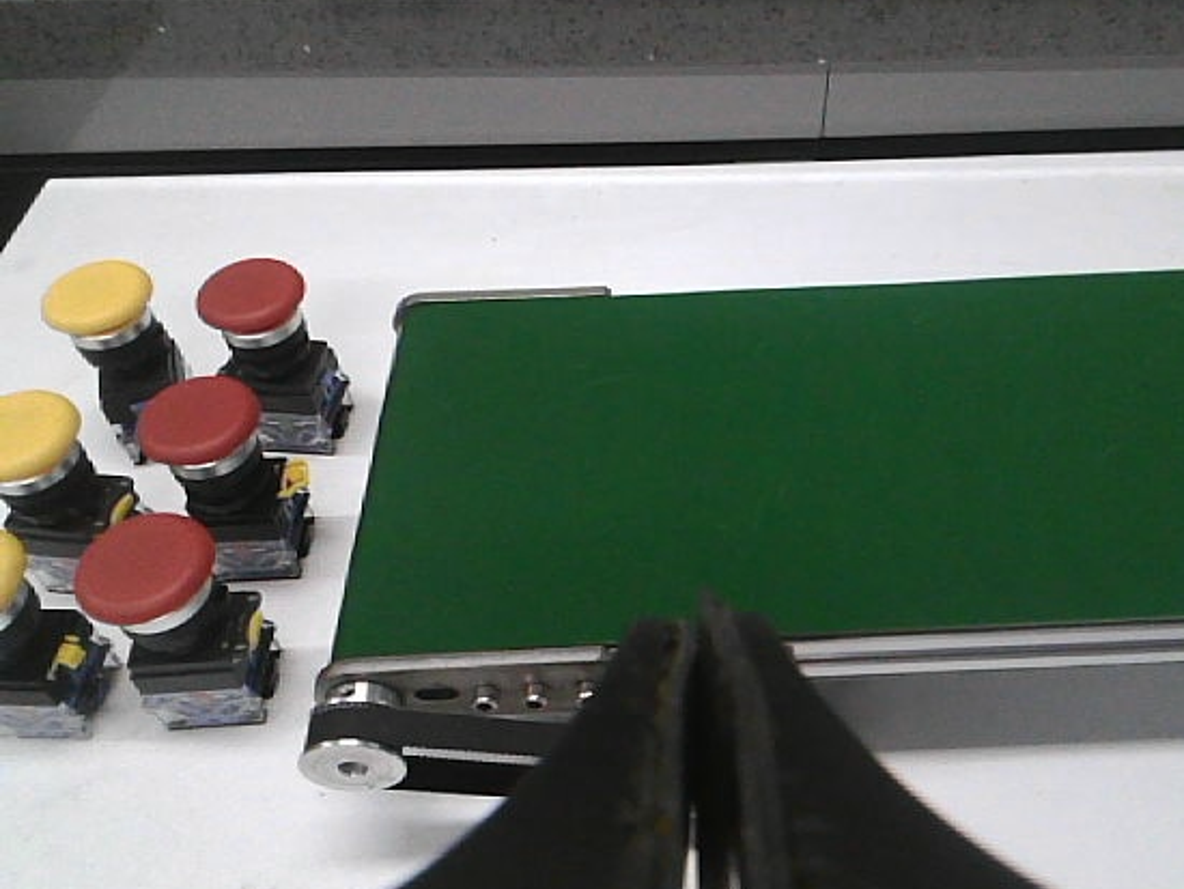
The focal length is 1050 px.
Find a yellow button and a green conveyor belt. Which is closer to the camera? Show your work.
Yellow button: pixel (97, 298), depth ≈ 38.5 cm
Green conveyor belt: pixel (1142, 446), depth ≈ 33.8 cm
Compare the depths: 33.8 < 38.5
Answer: green conveyor belt
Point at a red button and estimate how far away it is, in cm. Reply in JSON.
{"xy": [145, 567], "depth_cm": 30.6}
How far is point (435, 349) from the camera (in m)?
0.374
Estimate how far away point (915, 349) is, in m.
0.371
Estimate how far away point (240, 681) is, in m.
0.334
